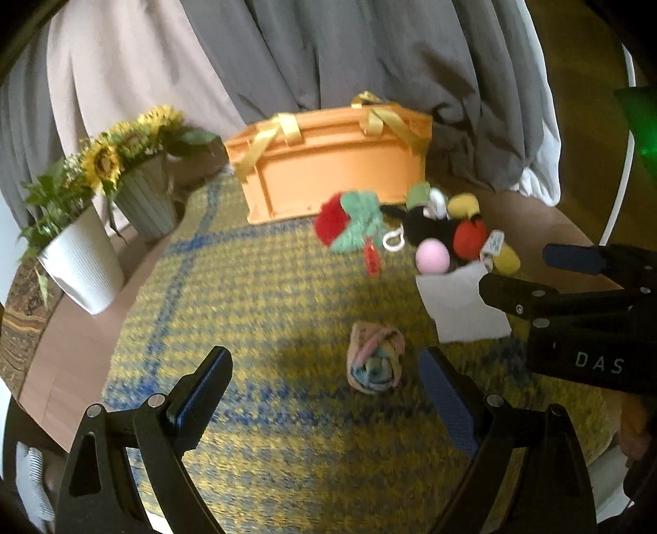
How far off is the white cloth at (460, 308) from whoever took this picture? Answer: 20.6 cm
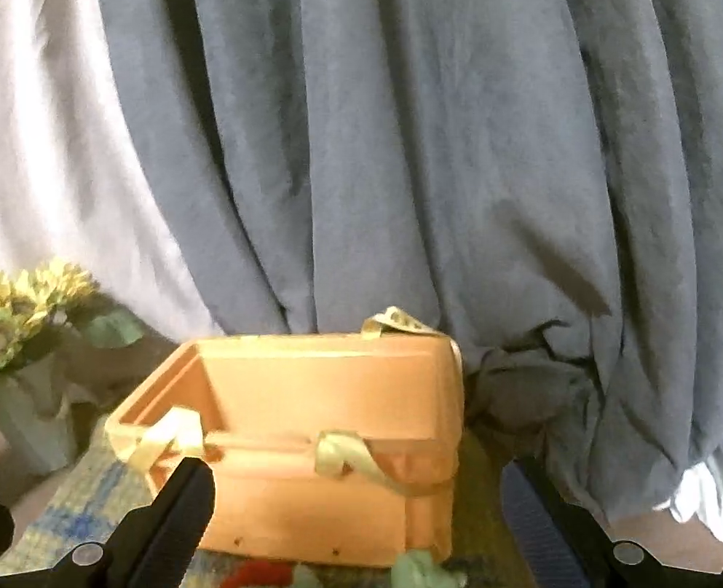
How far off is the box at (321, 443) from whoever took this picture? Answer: 28.6 cm
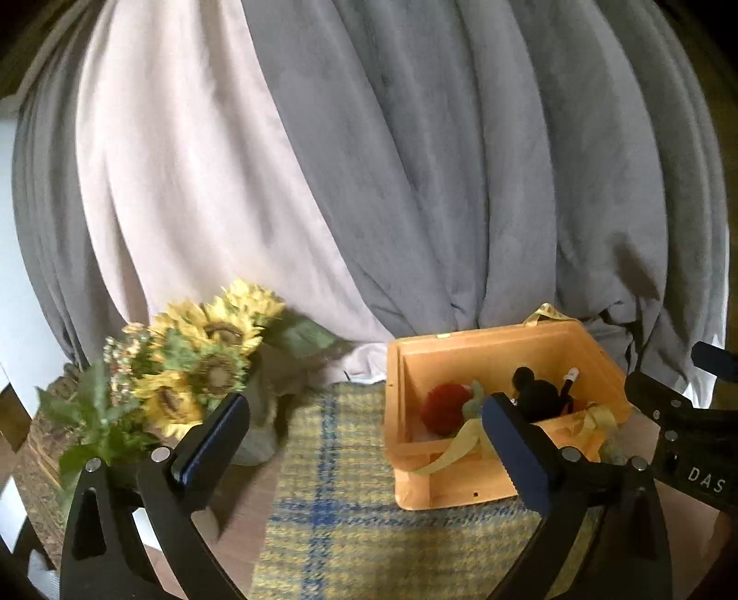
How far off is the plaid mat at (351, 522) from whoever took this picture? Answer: 28.5 cm
